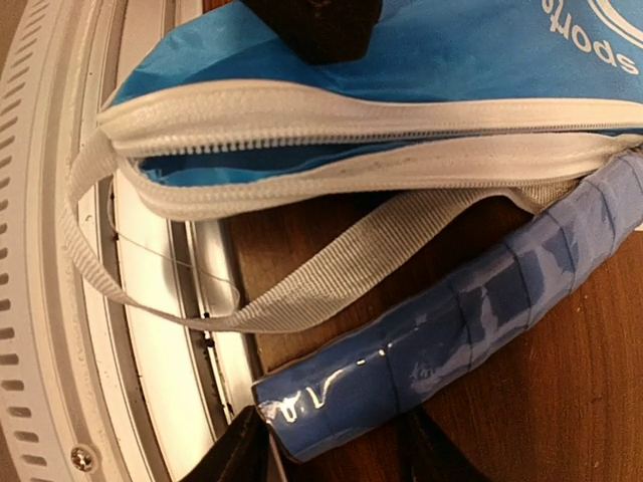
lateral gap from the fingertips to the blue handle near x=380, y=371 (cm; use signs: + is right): 1.1
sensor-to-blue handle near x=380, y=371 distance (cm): 7.7
